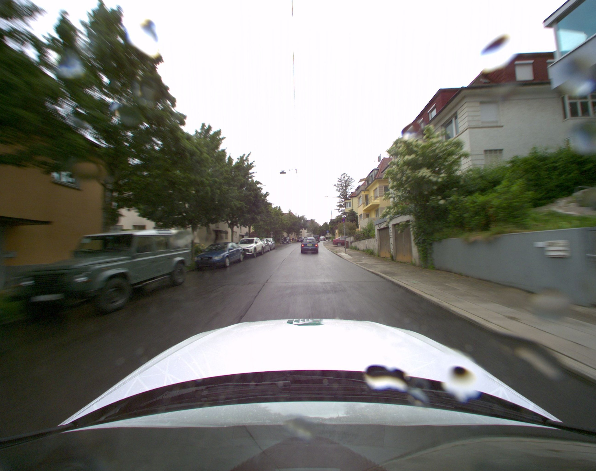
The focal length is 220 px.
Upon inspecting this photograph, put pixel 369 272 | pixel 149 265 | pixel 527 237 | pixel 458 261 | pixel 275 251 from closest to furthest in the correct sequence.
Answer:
pixel 527 237 → pixel 149 265 → pixel 458 261 → pixel 369 272 → pixel 275 251

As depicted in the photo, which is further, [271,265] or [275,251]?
[275,251]

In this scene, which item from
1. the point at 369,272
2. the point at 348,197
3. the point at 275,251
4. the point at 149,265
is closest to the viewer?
the point at 149,265

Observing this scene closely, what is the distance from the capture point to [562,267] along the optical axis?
15.5 ft

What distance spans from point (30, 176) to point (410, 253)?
16.9 m

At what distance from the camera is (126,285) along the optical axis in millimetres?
5420

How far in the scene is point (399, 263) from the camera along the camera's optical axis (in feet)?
37.8

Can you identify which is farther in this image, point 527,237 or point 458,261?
point 458,261

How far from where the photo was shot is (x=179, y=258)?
27.0ft

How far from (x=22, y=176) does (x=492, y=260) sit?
16610 mm

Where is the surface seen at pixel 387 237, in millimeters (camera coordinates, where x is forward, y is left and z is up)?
(14547, -5561, -227)

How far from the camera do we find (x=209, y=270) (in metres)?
11.9

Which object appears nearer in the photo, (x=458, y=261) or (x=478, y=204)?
(x=478, y=204)

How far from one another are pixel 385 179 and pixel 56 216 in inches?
584

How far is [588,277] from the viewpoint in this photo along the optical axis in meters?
4.32

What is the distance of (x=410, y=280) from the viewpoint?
7.19 meters

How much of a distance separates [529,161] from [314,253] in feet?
50.9

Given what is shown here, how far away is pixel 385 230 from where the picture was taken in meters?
14.8

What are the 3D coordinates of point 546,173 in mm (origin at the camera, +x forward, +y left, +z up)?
(10273, -11262, 2743)

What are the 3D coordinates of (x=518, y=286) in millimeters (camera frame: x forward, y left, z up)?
(5666, -5494, -1323)

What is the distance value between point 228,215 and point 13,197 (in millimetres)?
12533

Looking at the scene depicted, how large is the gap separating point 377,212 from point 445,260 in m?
25.5

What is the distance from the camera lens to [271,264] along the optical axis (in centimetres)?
1262
